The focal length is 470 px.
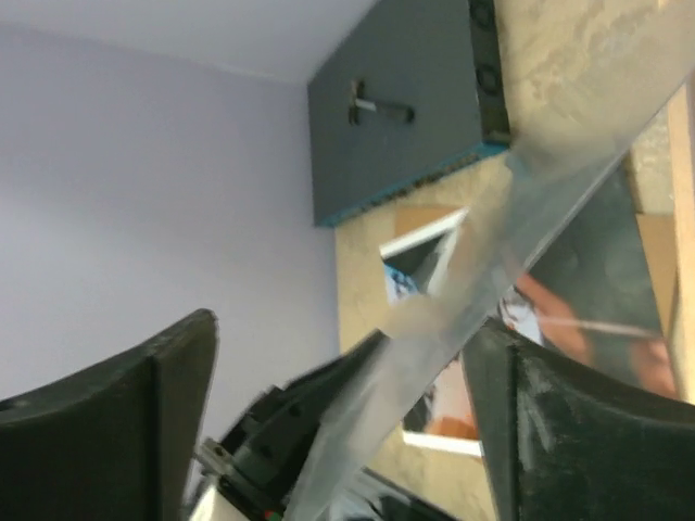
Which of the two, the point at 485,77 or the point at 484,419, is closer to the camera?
the point at 484,419

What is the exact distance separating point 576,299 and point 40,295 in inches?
29.36

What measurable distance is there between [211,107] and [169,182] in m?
0.17

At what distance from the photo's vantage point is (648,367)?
0.39 meters

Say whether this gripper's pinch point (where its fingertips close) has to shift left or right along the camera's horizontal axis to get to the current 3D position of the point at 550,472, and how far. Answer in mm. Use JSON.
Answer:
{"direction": "right", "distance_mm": 40}

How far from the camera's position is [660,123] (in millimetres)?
389

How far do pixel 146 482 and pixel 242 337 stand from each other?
78.1 centimetres

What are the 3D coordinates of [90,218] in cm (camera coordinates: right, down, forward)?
(-42.1, -6.8, 76.4)

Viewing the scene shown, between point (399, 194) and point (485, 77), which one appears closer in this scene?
point (485, 77)

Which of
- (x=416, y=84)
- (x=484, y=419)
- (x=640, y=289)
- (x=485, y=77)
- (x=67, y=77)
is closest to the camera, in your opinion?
(x=484, y=419)

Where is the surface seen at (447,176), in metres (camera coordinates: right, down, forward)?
(0.131, -0.110, 0.621)

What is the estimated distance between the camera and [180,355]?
4.39 inches

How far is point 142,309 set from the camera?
30.89 inches

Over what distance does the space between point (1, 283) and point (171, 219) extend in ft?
0.88

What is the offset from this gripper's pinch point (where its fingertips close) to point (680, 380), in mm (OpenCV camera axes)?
(267, 78, 221)

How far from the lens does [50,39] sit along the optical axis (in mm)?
765

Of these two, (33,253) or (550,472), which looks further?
(33,253)

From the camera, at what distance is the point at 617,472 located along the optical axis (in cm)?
6.4

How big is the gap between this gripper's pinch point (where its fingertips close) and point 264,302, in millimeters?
747

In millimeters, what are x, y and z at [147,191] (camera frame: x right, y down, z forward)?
(-346, -119, 809)

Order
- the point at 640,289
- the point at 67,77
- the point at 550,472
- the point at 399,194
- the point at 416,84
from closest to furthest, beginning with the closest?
the point at 550,472 < the point at 640,289 < the point at 416,84 < the point at 399,194 < the point at 67,77

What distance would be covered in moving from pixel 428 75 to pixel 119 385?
585 mm

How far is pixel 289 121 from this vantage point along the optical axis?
947mm

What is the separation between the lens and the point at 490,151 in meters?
0.53

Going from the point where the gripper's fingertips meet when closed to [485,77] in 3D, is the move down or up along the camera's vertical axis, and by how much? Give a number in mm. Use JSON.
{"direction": "up", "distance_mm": 220}

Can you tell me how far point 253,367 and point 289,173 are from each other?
379 mm

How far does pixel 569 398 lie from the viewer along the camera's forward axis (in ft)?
0.26
